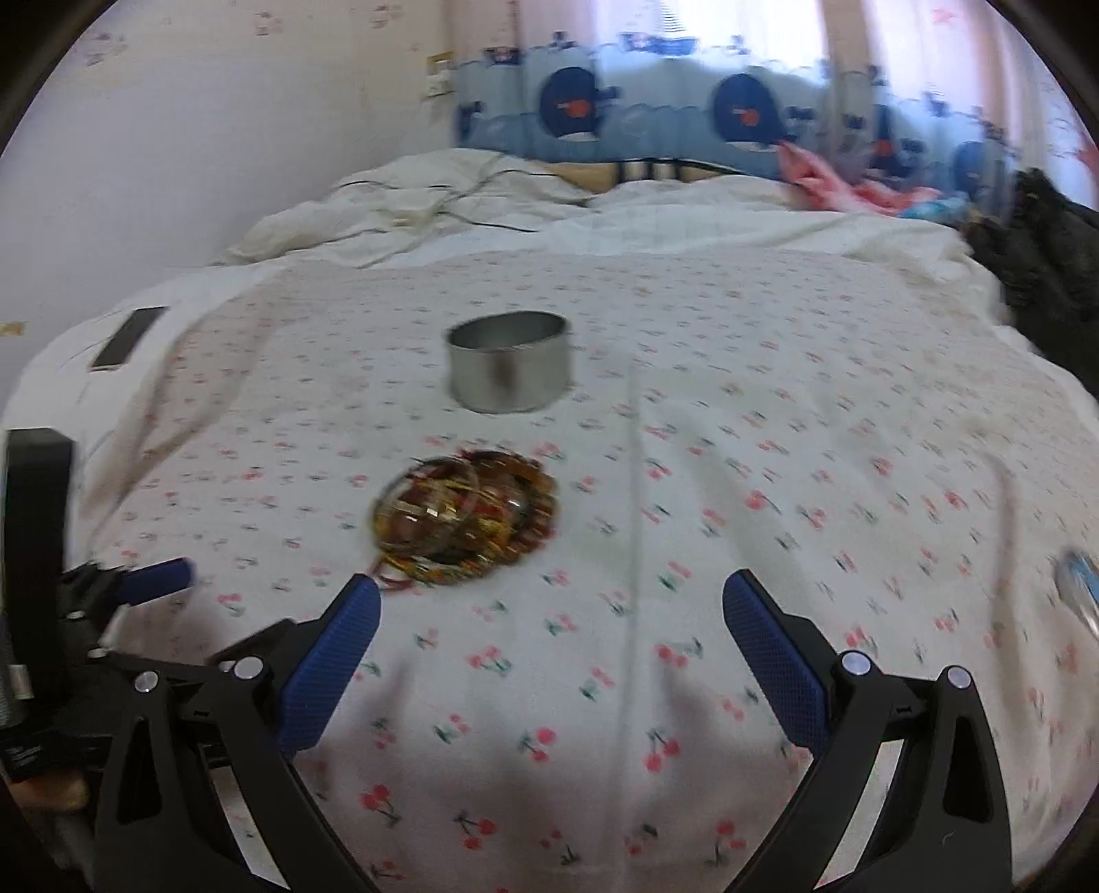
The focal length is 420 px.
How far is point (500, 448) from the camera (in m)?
0.285
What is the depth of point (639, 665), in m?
0.150
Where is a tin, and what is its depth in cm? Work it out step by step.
Position in the image: (509, 370)
Edge pixels: (447, 367), (571, 358)
Size in the image = √((571 - 447)² + (367 - 358)²) = 124 px
True size ≈ 9.3 cm
Depth = focal length × true size / size in the image = 420 × 9.3 / 124 = 31.5 cm
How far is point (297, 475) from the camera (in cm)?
27.9
